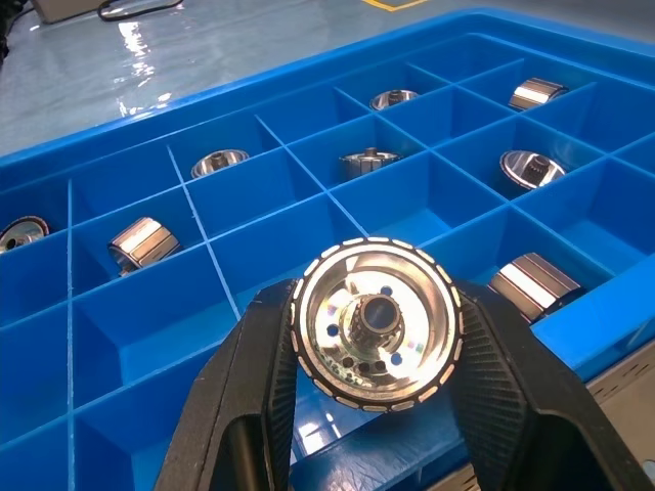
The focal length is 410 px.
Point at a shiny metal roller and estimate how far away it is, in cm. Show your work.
Position in the image: (376, 319)
Opposite edges: (376, 238), (376, 410)
Apparent span = 410 - 238 = 172 px
True span ~ 3.4 cm
Depth = focal length * true span / apparent span = 410 * 3.4 / 172 = 8.1 cm
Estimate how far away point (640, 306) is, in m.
0.102
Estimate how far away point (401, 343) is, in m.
0.079
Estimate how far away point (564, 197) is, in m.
0.175
